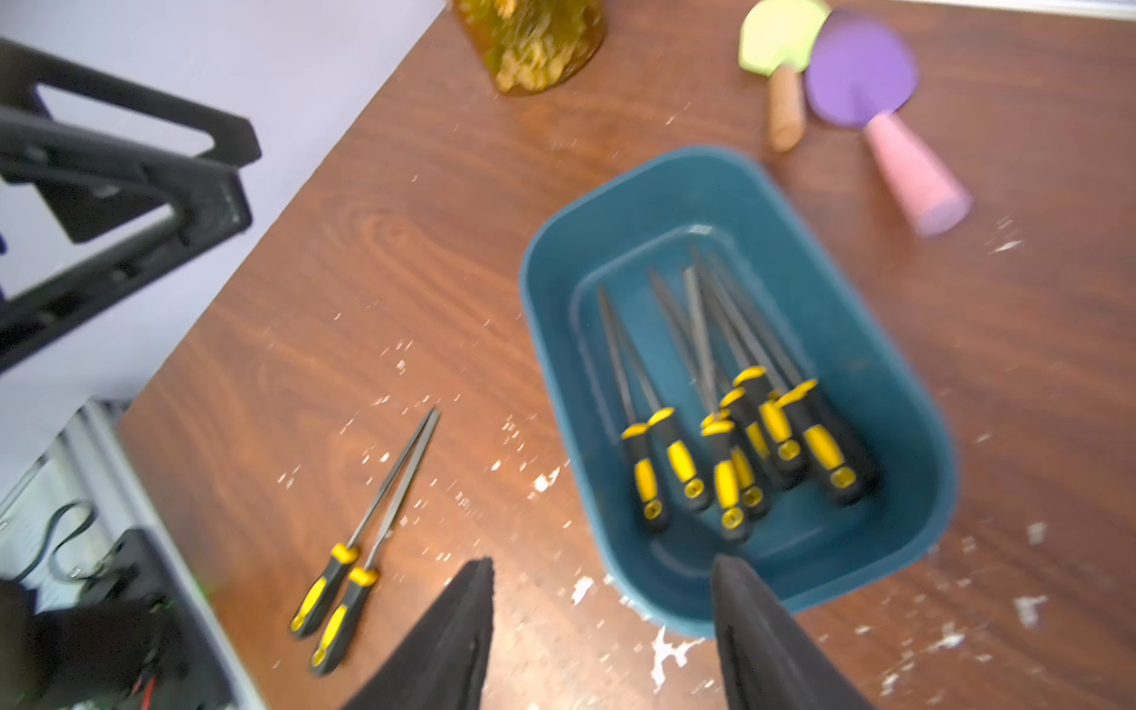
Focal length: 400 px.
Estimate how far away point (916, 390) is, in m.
0.181
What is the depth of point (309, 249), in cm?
46.4
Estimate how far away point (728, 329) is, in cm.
27.6
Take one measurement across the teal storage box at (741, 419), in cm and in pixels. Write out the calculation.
Real span ≈ 24.5 cm
Endpoints: (633, 170), (821, 602)
Span in pixels = √((821 - 633)² + (602 - 170)²) = 471 px
